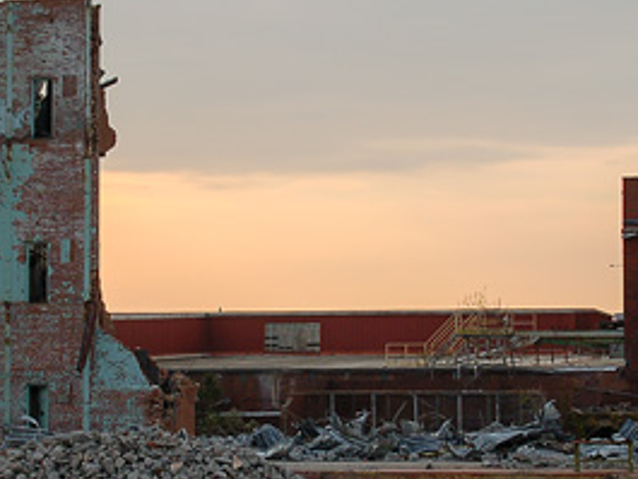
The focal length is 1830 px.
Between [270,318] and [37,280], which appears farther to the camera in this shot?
[270,318]

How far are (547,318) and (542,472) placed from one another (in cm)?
3440

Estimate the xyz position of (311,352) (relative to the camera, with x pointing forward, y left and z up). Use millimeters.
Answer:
(61364, 243, -3800)

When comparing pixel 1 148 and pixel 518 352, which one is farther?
pixel 518 352

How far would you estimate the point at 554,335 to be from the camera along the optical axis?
184 ft

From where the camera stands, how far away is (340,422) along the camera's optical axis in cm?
4477

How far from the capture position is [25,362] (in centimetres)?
4163

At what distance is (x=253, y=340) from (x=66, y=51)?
23.2 m

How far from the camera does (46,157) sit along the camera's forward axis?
136 ft

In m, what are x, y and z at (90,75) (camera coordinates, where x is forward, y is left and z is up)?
(41.35, 5.17, 3.70)

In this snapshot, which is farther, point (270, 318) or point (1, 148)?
point (270, 318)

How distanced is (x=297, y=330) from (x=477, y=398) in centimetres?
1722

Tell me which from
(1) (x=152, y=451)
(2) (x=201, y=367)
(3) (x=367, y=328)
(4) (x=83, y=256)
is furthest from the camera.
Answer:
(3) (x=367, y=328)

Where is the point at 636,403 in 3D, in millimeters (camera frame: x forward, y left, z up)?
(44521, -7732, -3984)

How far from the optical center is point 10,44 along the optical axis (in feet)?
136

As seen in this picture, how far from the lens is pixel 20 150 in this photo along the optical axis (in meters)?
41.6

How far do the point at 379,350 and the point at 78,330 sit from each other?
2119cm

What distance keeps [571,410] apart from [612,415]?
5.54 feet

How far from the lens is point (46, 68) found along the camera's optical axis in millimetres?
41407

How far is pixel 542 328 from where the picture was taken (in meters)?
62.8

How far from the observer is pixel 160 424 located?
4127cm

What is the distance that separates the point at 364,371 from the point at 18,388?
32.6ft

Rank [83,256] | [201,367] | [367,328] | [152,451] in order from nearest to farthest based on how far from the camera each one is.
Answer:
[152,451] → [83,256] → [201,367] → [367,328]
